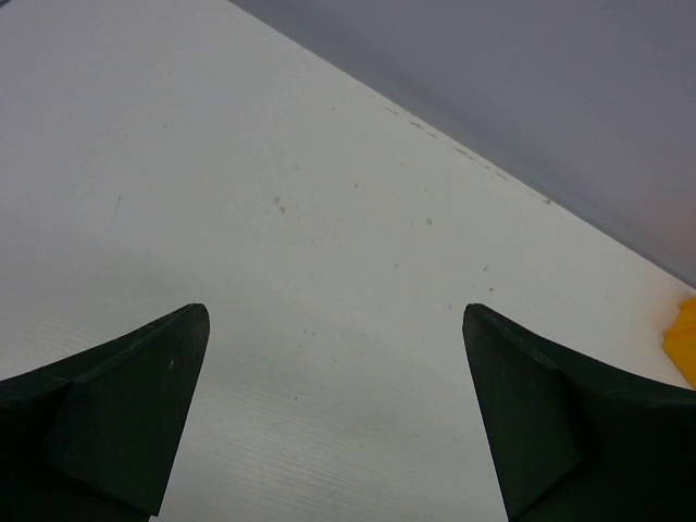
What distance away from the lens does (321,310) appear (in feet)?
1.30

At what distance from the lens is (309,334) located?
38.1cm

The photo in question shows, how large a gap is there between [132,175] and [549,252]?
0.51m

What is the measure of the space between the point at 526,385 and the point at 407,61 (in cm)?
55.4

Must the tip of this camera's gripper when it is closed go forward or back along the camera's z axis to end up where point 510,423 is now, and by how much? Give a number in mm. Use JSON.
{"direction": "back", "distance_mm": 40}

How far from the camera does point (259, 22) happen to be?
522 millimetres

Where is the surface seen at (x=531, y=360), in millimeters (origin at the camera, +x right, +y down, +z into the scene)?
(39, 22, 94)

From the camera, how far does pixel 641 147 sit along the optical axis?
0.57 meters

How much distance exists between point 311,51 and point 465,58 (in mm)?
200

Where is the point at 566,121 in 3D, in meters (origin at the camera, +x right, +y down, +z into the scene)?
(0.287, -0.194, 0.572)

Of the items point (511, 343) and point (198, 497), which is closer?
point (511, 343)

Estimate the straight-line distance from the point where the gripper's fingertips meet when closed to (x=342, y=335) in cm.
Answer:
25.0

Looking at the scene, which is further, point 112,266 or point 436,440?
point 436,440

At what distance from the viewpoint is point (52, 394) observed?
7.5cm

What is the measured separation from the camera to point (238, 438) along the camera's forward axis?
32.0cm

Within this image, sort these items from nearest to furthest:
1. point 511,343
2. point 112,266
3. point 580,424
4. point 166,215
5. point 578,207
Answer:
1. point 580,424
2. point 511,343
3. point 112,266
4. point 166,215
5. point 578,207

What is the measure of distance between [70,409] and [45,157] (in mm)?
355

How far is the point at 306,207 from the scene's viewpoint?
1.436 feet

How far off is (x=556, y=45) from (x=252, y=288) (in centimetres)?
45.4

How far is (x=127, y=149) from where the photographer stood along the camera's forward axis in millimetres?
380

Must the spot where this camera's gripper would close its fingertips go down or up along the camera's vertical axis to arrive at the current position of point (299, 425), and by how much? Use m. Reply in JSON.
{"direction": "down", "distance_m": 0.107}

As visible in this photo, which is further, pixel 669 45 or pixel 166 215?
pixel 669 45

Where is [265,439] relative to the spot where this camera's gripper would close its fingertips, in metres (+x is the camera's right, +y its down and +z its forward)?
(-0.061, 0.112, 0.180)

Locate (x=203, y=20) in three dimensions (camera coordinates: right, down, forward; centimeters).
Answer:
(-17.4, -28.2, 48.4)

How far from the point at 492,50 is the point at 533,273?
285 mm

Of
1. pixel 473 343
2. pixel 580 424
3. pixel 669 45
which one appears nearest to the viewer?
pixel 580 424

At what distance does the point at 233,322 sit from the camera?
0.36m
